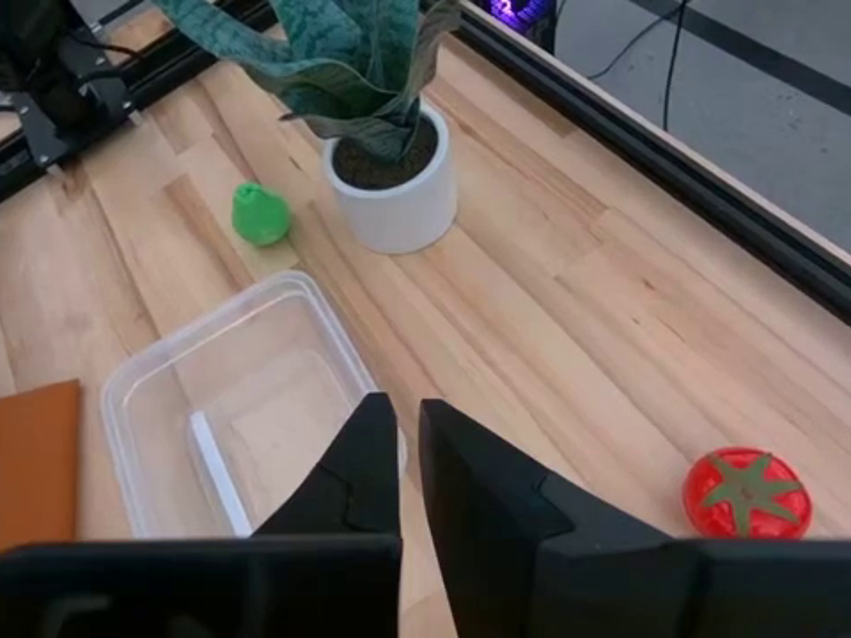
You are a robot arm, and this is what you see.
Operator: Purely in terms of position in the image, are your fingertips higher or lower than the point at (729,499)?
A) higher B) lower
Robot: A) higher
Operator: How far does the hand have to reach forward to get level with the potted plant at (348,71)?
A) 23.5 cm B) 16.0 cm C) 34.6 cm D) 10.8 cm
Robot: A) 23.5 cm
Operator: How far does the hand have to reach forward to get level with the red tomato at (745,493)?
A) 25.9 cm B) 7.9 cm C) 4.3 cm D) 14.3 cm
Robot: D) 14.3 cm
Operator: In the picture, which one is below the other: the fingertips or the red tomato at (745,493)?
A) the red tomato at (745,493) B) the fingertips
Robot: A) the red tomato at (745,493)
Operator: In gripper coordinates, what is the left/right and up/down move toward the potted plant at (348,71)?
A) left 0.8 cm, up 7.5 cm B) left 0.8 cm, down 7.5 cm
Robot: A) left 0.8 cm, up 7.5 cm
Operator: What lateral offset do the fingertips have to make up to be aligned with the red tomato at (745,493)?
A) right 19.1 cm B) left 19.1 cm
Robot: A) right 19.1 cm
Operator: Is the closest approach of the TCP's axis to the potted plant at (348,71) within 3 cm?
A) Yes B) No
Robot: B) No
